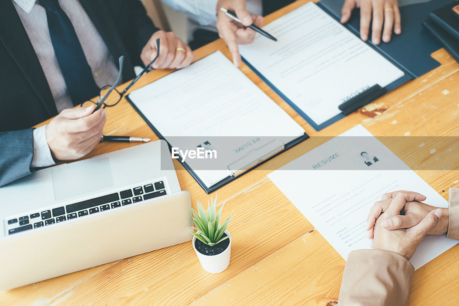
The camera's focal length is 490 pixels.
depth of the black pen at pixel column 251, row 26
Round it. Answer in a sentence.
The black pen at pixel column 251, row 26 has a depth from the camera of 100 centimeters.
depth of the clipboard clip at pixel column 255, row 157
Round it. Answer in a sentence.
The clipboard clip at pixel column 255, row 157 has a depth from the camera of 85 centimeters.
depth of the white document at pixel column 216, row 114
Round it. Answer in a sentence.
The white document at pixel column 216, row 114 has a depth from the camera of 91 centimeters.
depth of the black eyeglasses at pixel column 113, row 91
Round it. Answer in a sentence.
The black eyeglasses at pixel column 113, row 91 has a depth from the camera of 98 centimeters.
